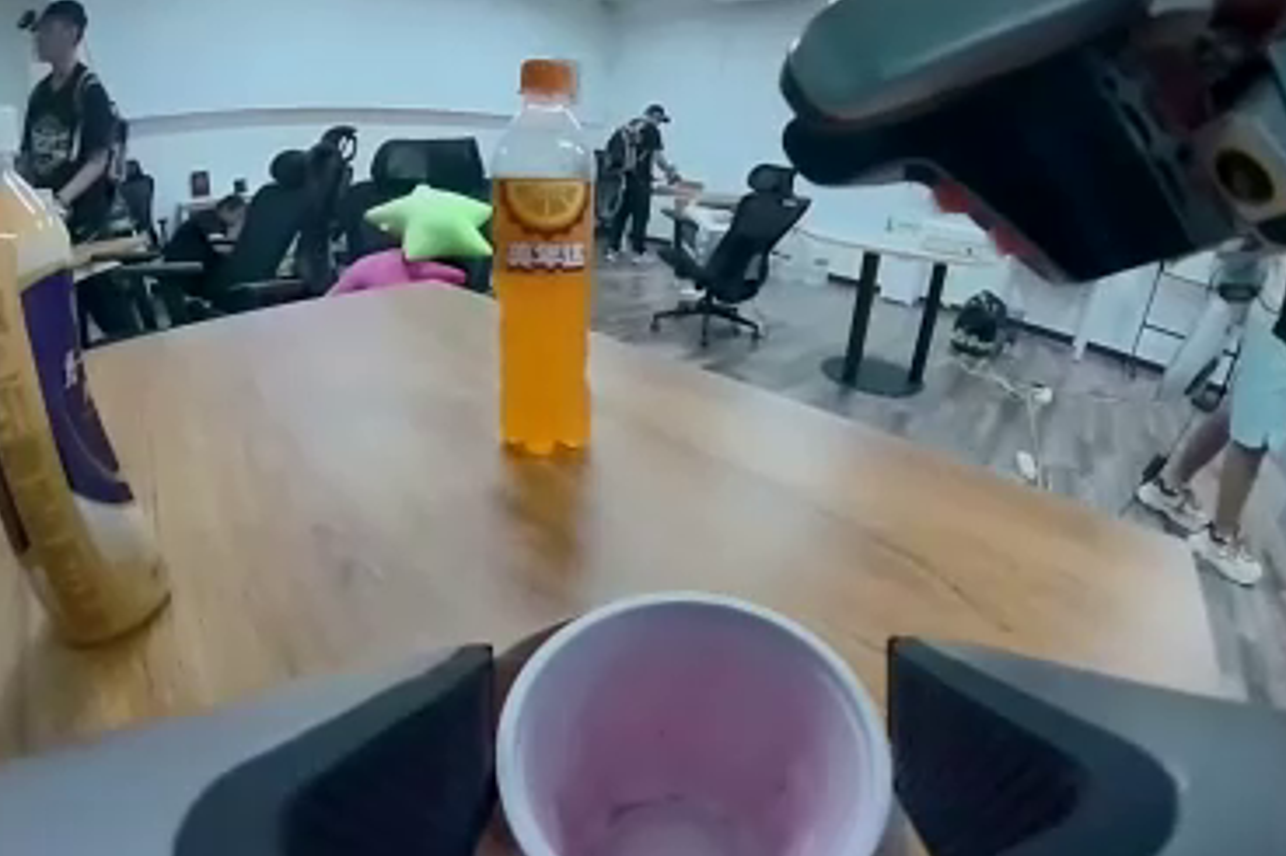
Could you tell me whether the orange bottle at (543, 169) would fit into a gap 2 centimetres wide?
No.
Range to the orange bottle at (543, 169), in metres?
0.275
